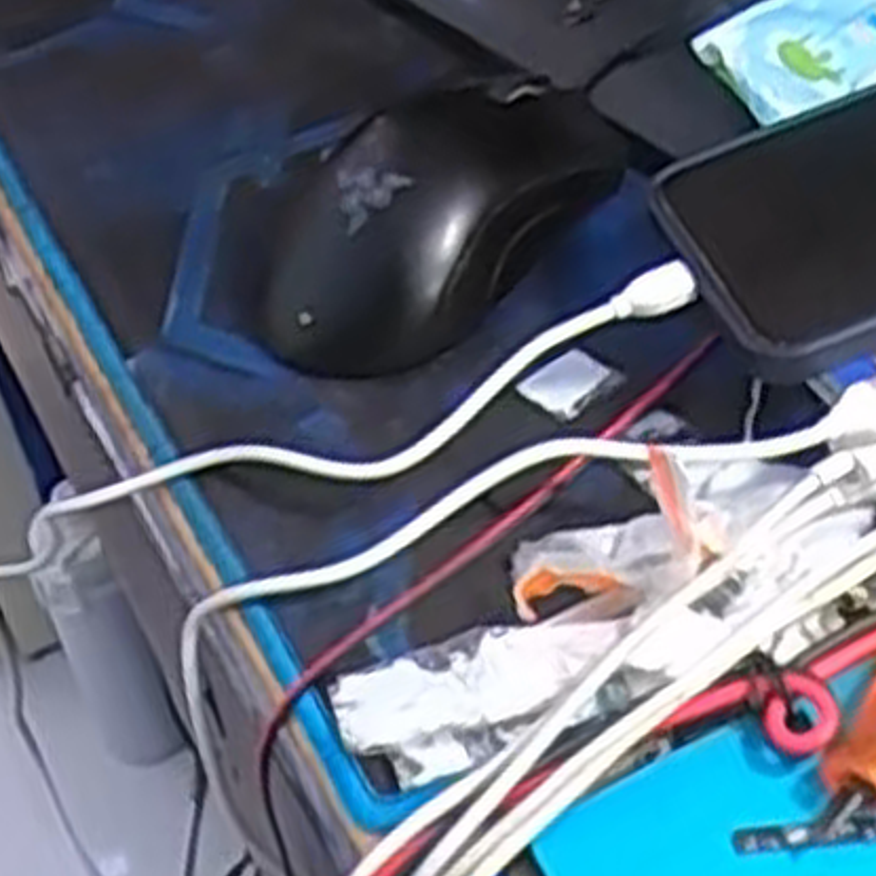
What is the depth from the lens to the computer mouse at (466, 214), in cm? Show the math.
Opposite edges: (280, 362), (555, 93)
Real span across the line of sight ≈ 11.1 cm
Span in pixels = sqrt((555 - 280)^2 + (362 - 93)^2) = 385 px
Focal length ≈ 1570 px
Depth = focal length * real span / span in pixels = 1570 * 11.1 / 385 = 45.3 cm
